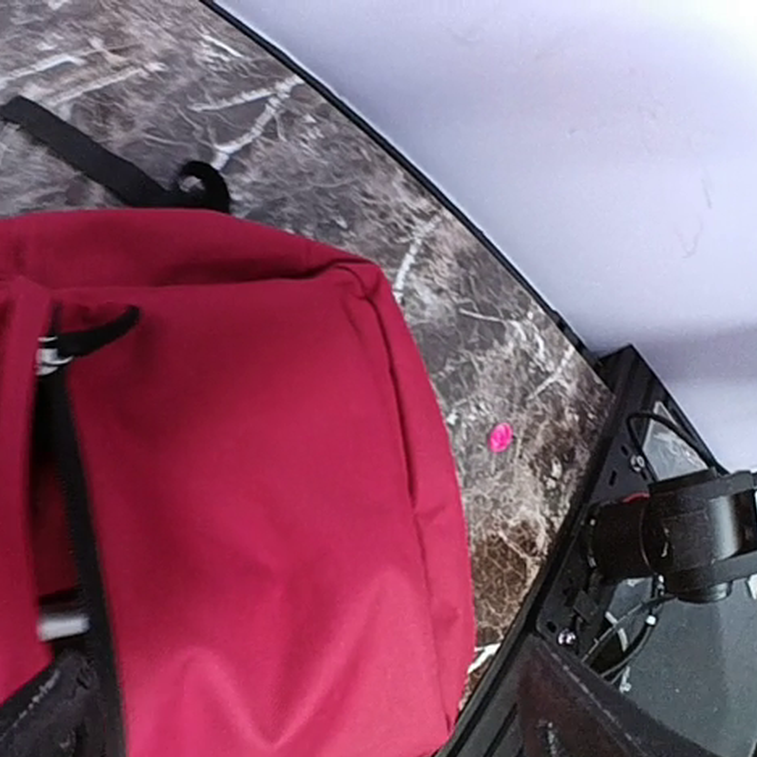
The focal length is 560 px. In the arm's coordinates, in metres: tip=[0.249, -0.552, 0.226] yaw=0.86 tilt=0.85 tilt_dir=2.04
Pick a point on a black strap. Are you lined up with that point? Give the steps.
Black strap: pixel (110, 170)
Where the gripper would land if lowered vertically: (211, 642)
Gap right in the image: about -0.055 m
Gap up in the image: about 0.276 m
Image right, in the arm's axes = (cos(yaw), sin(yaw)) = (cos(0.86), sin(0.86)) = (0.652, 0.758)
Image up, in the arm's axes = (-sin(yaw), cos(yaw)) = (-0.758, 0.652)
Move = gap right * image right + gap up * image up = -0.055 * (0.652, 0.758) + 0.276 * (-0.758, 0.652) = (-0.245, 0.138) m
New position = tip + move = (0.249, -0.552) + (-0.245, 0.138) = (0.004, -0.414) m
Length of the move = sqrt((-0.245)^2 + 0.138^2) = 0.281 m
Lined up (within 0.02 m)? 0.281 >= 0.02, so no
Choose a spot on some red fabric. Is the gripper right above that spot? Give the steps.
Red fabric: pixel (268, 460)
Where the gripper would land if lowered vertically: (211, 642)
Gap right in the image: about 0.028 m
Gap up in the image: about 0.068 m
Image right, in the arm's axes = (cos(yaw), sin(yaw)) = (cos(0.86), sin(0.86)) = (0.652, 0.758)
Image up, in the arm's axes = (-sin(yaw), cos(yaw)) = (-0.758, 0.652)
Move = gap right * image right + gap up * image up = 0.028 * (0.652, 0.758) + 0.068 * (-0.758, 0.652) = (-0.033, 0.066) m
New position = tip + move = (0.249, -0.552) + (-0.033, 0.066) = (0.216, -0.486) m
Length of the move = sqrt((-0.033)^2 + 0.066^2) = 0.074 m
Lined up (within 0.02 m)? 0.074 >= 0.02, so no
